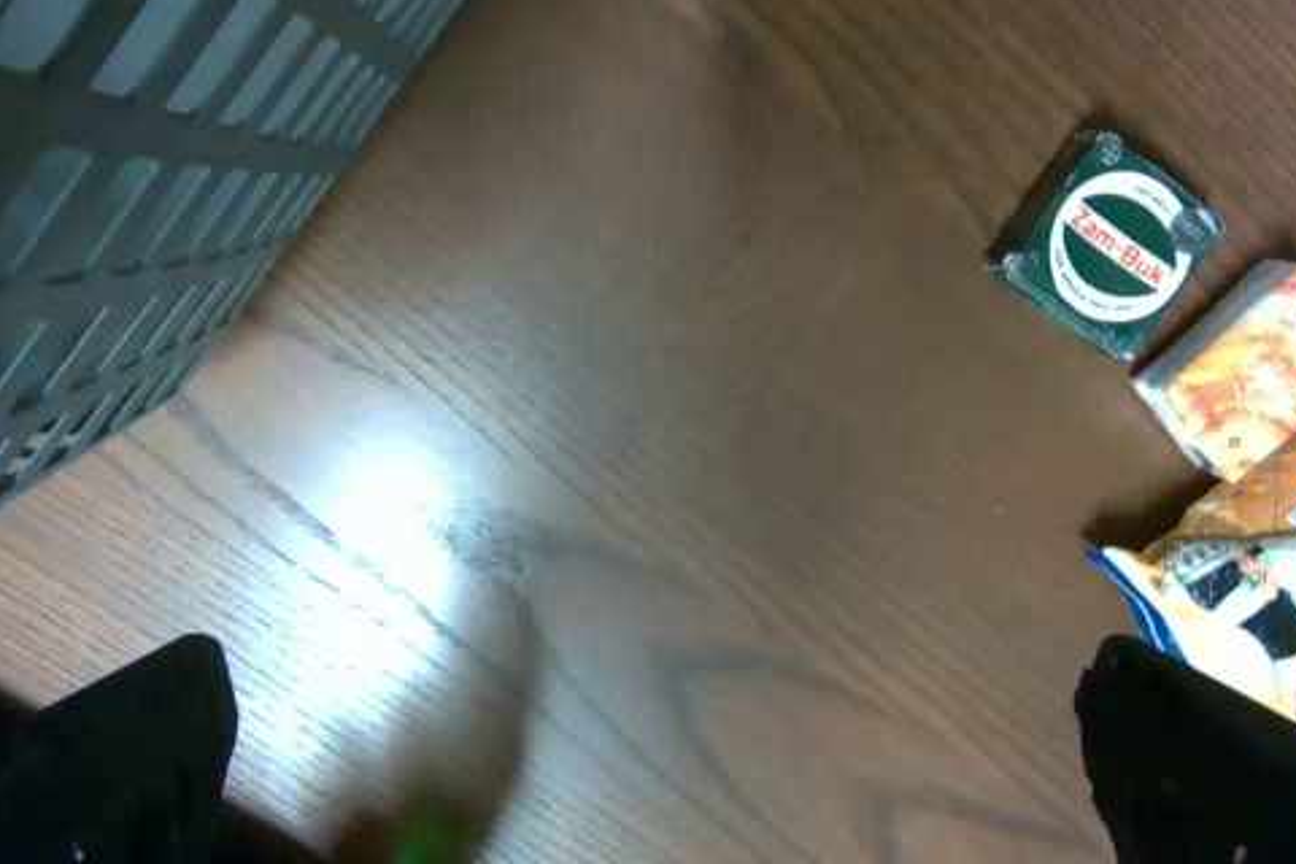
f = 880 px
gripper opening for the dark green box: 6.5 cm
